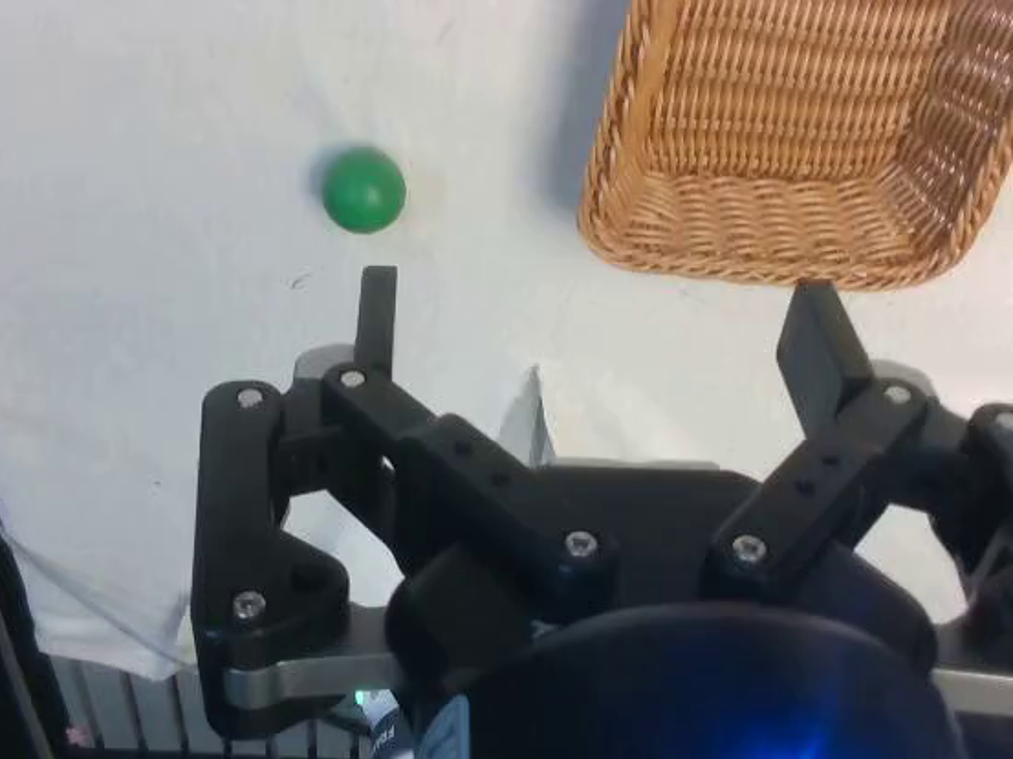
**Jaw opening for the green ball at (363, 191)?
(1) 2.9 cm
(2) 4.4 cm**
(2)

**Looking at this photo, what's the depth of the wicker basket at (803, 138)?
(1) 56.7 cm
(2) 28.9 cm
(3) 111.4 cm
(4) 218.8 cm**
(1)

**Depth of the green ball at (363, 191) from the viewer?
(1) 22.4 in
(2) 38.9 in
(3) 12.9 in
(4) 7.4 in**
(1)

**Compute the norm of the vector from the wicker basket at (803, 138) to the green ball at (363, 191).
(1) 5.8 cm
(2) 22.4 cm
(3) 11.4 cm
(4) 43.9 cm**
(2)

